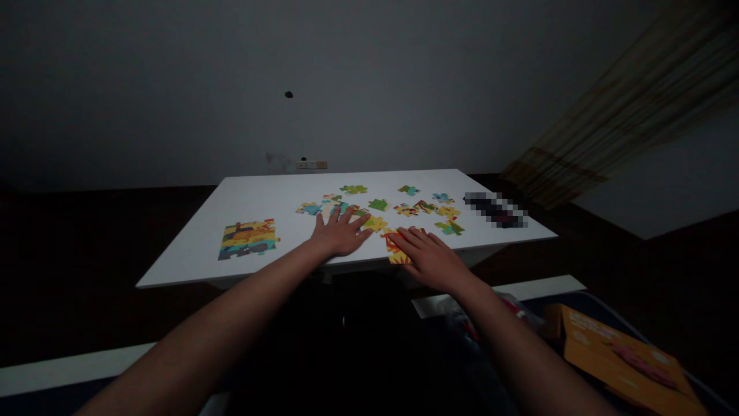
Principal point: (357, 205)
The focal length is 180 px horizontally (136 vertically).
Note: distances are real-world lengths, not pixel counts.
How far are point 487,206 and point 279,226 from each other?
1.909 ft

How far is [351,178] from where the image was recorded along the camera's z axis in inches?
25.78

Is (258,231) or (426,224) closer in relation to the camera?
(258,231)

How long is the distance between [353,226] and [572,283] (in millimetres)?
834

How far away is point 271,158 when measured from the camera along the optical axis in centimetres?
142.6

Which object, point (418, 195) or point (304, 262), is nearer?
point (304, 262)

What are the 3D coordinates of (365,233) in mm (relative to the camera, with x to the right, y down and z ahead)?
(17, 83, 402)

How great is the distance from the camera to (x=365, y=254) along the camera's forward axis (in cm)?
36.7

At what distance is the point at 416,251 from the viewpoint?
36.1cm

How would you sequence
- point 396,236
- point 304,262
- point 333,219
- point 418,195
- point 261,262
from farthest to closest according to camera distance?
point 418,195
point 333,219
point 396,236
point 261,262
point 304,262

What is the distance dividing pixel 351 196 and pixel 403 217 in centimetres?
17.4

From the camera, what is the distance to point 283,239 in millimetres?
400

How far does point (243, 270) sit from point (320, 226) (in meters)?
0.179

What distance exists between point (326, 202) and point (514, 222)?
527 mm

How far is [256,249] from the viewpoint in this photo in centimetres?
37.5

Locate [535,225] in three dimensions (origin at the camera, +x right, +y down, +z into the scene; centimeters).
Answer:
(47.6, 7.1, 47.8)

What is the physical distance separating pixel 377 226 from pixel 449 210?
0.750 feet

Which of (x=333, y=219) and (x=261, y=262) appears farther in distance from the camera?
(x=333, y=219)

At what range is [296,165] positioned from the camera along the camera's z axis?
4.847 feet

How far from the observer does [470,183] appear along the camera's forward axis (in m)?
0.656

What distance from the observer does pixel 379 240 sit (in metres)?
0.405

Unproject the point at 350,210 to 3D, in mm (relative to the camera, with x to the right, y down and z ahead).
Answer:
(-20, 16, 471)

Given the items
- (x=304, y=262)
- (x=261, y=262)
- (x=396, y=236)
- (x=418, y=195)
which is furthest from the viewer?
(x=418, y=195)
